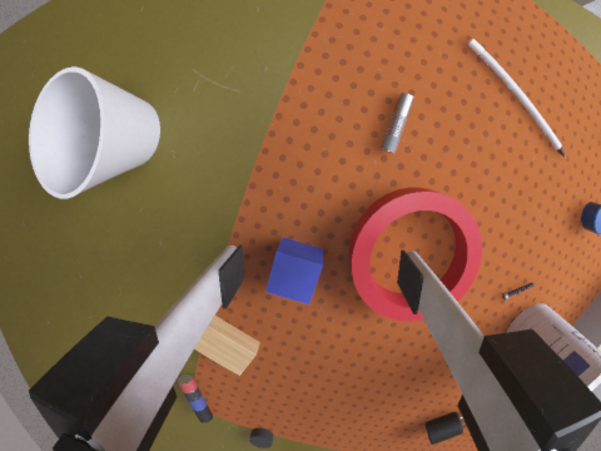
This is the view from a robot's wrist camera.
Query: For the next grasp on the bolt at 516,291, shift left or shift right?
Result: right
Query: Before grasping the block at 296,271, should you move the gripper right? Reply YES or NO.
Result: NO
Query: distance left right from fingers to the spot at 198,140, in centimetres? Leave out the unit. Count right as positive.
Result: -9.5
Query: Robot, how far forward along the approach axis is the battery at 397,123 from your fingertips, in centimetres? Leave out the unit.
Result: 6.1
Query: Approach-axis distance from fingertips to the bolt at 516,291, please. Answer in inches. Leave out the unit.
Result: 2.6
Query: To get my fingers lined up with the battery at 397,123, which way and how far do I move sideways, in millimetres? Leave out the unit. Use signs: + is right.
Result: 52
